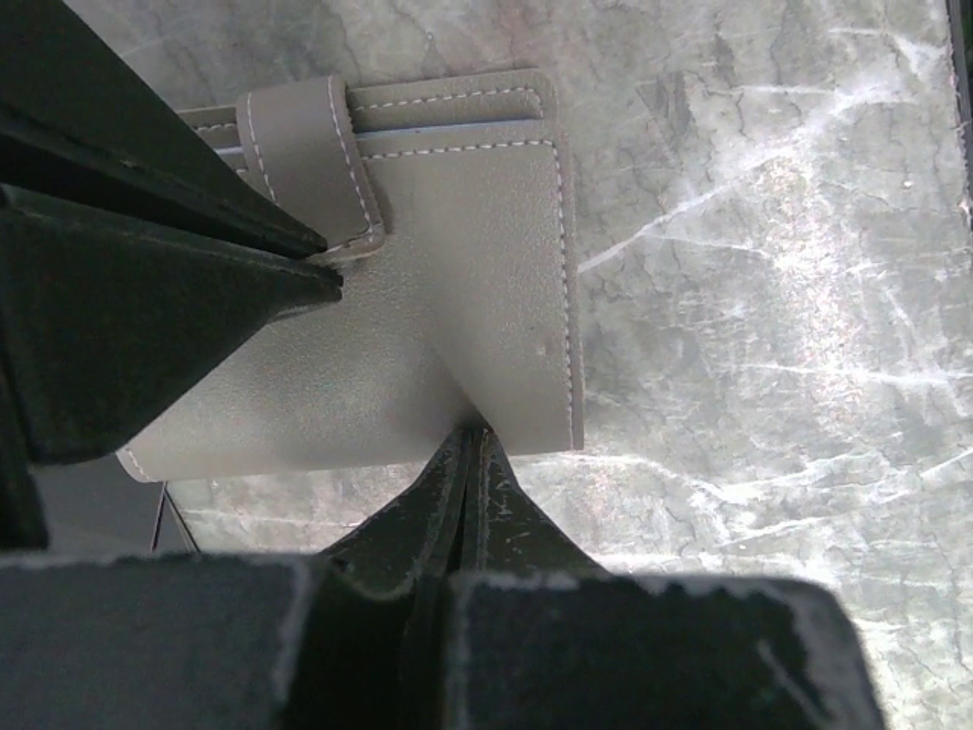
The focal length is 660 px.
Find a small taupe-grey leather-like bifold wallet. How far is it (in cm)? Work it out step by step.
Location: (417, 168)
Edges: (330, 78), (353, 465)
Size in pixels = sqrt((353 - 330)^2 + (465 - 78)^2) = 388 px
Actual size: about 8.3 cm
Distance = focal length * actual size / size in pixels = 660 * 8.3 / 388 = 14.1 cm
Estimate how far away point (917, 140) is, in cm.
13.4
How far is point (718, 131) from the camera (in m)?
0.135
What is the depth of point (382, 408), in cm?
14.6
